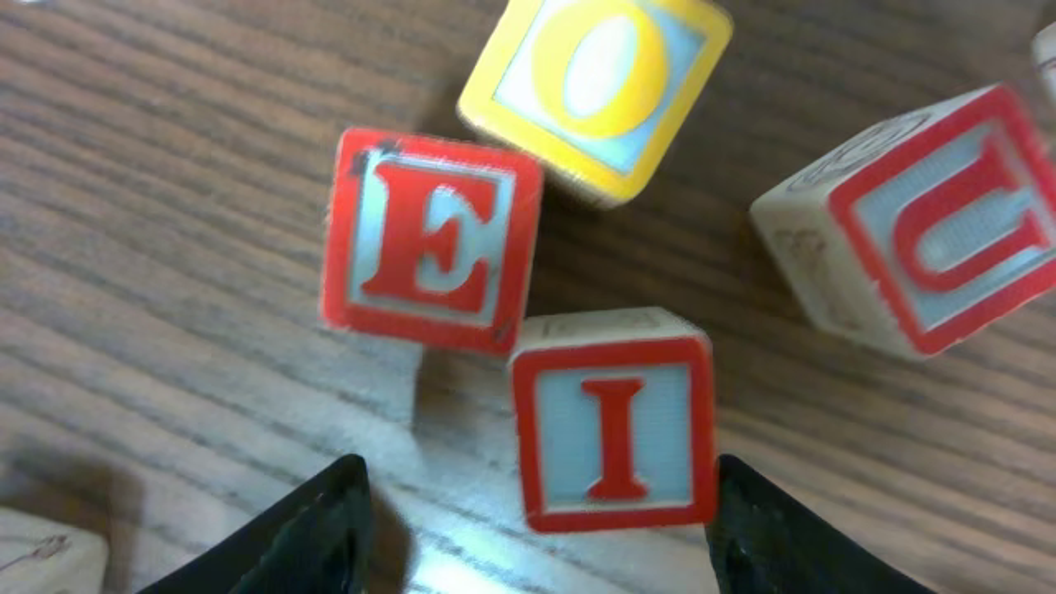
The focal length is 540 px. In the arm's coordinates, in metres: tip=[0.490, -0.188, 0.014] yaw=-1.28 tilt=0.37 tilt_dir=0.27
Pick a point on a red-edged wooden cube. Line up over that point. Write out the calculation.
Red-edged wooden cube: at (434, 208)
Where the gripper would land: (526, 487)
Gap right in the image ≈ -0.014 m
Gap up in the image ≈ 0.048 m
Image right, in the arm's axes = (cos(yaw), sin(yaw)) = (cos(-1.28), sin(-1.28)) = (0.287, -0.958)
Image up, in the arm's axes = (-sin(yaw), cos(yaw)) = (0.958, 0.287)
Move = gap right * image right + gap up * image up = -0.014 * (0.287, -0.958) + 0.048 * (0.958, 0.287) = (0.042, 0.027) m
Target = tip + move = (0.490, -0.188) + (0.042, 0.027) = (0.532, -0.161) m
Length of the move = sqrt(0.042^2 + 0.027^2) = 0.050 m
Lined up before the move (within 0.02 m)? 0.050 >= 0.02, so no
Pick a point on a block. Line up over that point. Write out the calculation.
Block: at (596, 66)
Where the gripper would land: (526, 487)
Gap right in the image ≈ 0.010 m
Gap up in the image ≈ 0.068 m
Image right, in the arm's axes = (cos(yaw), sin(yaw)) = (cos(-1.28), sin(-1.28)) = (0.287, -0.958)
Image up, in the arm's axes = (-sin(yaw), cos(yaw)) = (0.958, 0.287)
Move = gap right * image right + gap up * image up = 0.010 * (0.287, -0.958) + 0.068 * (0.958, 0.287) = (0.068, 0.010) m
Target = tip + move = (0.490, -0.188) + (0.068, 0.010) = (0.558, -0.178) m
Length of the move = sqrt(0.068^2 + 0.010^2) = 0.069 m
Lined up before the move (within 0.02 m)? 0.069 >= 0.02, so no
